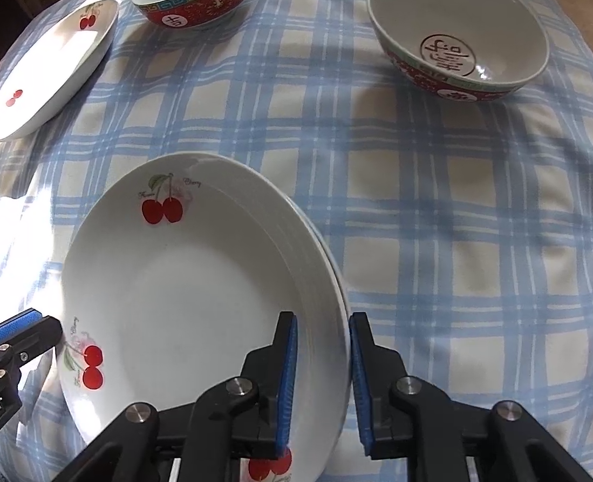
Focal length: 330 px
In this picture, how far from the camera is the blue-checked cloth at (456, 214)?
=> Close to 6.5 in.
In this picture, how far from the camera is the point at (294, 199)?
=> Close to 7.2 in.
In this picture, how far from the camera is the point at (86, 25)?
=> Close to 10.4 in.
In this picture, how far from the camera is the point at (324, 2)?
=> Close to 8.7 in.
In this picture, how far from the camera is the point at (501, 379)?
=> Close to 5.4 in.
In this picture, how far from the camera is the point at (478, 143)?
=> Close to 6.8 in.
